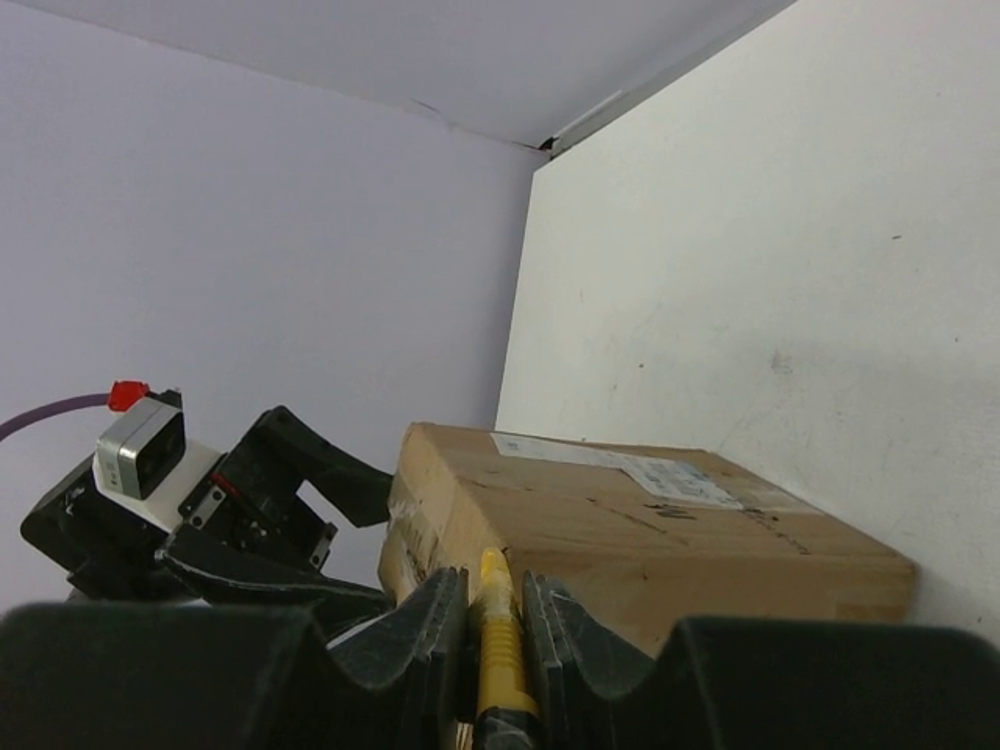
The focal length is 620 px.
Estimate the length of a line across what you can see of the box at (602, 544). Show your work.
True span: about 25.8 cm
Edges: (389, 524), (918, 576)
Apparent span = sqrt((918 - 389)^2 + (576 - 524)^2) = 532 px
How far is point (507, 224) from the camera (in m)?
0.841
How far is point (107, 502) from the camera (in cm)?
37.8
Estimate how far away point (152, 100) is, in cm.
70.0
